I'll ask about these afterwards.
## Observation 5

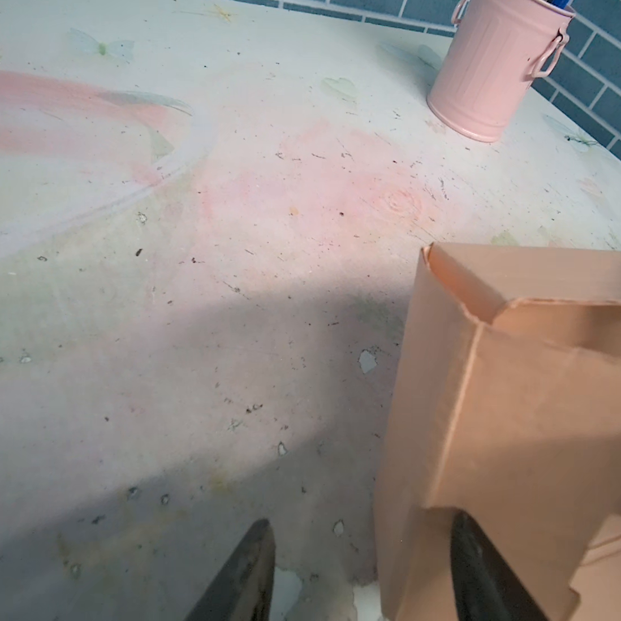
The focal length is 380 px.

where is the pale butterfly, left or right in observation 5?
Left.
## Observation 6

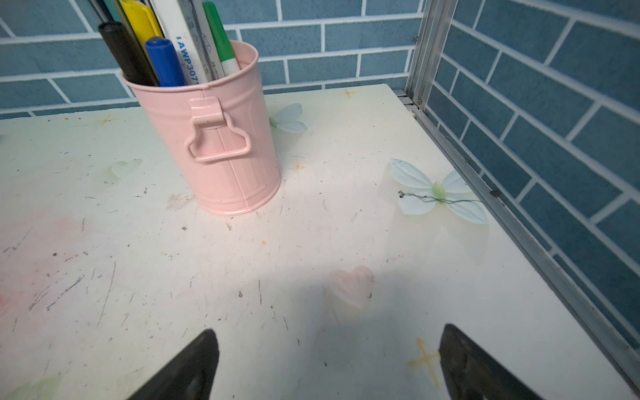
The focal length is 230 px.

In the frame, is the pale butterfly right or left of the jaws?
Right.
